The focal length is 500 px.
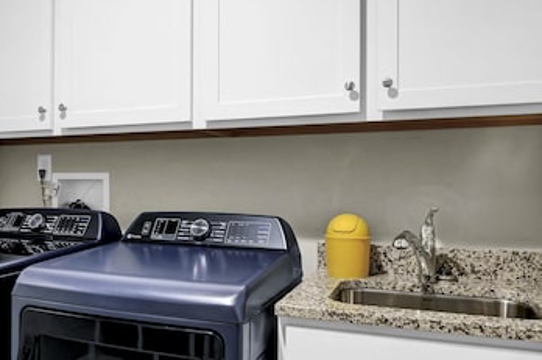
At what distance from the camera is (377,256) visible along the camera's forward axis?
1876 millimetres

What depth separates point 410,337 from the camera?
1.30 m

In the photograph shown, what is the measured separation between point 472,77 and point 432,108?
130 mm

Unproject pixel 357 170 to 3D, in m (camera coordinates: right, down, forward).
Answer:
(0.31, -0.03, 1.95)

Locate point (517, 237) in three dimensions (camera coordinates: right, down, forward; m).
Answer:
(0.81, 0.19, 1.79)

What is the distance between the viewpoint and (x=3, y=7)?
78.9 inches

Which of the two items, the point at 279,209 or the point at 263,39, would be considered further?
the point at 279,209

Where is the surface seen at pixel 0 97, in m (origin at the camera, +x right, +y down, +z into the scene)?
(-1.14, -0.35, 2.01)

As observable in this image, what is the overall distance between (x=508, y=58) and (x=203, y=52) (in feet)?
3.02

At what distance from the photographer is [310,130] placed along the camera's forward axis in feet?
6.24

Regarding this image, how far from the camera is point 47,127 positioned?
194 cm

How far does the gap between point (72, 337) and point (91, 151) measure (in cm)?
115

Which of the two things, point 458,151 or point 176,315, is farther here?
point 458,151

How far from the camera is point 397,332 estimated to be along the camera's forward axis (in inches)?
51.3

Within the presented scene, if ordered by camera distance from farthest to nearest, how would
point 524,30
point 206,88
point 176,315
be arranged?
point 206,88 > point 524,30 > point 176,315

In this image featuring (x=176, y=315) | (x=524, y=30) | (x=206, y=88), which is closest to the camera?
(x=176, y=315)

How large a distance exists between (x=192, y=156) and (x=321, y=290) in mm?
874

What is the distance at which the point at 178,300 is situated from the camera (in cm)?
125

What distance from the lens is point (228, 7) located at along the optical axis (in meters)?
1.71

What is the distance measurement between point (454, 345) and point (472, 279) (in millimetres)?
575

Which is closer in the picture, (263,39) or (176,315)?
(176,315)

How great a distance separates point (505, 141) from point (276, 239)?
83cm

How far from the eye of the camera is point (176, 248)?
181 centimetres
